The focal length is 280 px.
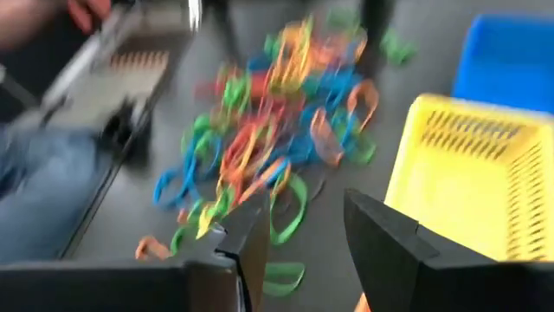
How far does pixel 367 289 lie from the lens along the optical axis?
8.4cm

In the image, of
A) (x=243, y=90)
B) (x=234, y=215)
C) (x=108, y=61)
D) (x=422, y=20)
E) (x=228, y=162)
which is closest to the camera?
(x=234, y=215)

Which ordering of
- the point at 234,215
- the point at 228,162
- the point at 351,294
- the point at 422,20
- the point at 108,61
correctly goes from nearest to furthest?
the point at 234,215 → the point at 351,294 → the point at 228,162 → the point at 422,20 → the point at 108,61

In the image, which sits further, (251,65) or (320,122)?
(251,65)

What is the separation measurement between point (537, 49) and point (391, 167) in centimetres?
23.0

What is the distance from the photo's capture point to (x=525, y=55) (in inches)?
13.37

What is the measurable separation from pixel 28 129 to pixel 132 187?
0.27 meters

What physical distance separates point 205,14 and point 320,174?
47.5cm

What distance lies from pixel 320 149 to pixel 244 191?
0.336 ft

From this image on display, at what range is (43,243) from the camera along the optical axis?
33.5 centimetres

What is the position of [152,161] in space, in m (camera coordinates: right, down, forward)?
(-0.169, 0.008, 0.379)

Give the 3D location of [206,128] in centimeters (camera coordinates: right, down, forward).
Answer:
(-9.7, -3.7, 38.5)

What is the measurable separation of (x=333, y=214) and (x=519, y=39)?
30.7 cm

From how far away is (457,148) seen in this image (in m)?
0.30

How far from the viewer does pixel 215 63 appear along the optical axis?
0.48 metres

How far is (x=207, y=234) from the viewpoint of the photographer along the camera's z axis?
0.230 ft

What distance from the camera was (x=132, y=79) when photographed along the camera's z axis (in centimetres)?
50.3

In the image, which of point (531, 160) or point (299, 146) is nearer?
point (531, 160)

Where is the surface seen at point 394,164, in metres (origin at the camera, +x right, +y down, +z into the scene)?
(0.128, 0.009, 0.310)

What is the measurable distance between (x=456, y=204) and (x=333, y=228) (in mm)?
120

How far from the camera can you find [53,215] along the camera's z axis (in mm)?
357

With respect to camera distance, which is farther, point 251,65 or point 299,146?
point 251,65

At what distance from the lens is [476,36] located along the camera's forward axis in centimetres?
34.3
